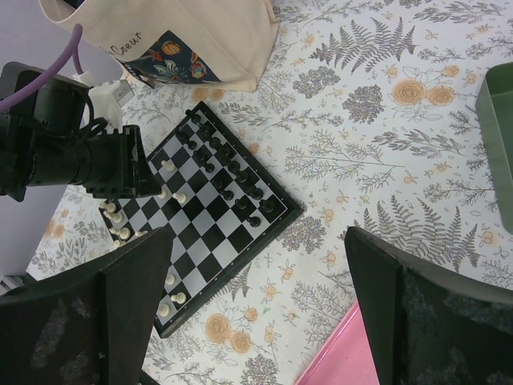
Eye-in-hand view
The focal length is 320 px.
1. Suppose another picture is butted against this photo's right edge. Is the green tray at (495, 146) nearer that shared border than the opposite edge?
Yes.
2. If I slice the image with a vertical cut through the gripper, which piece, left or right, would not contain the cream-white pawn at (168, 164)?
Right.
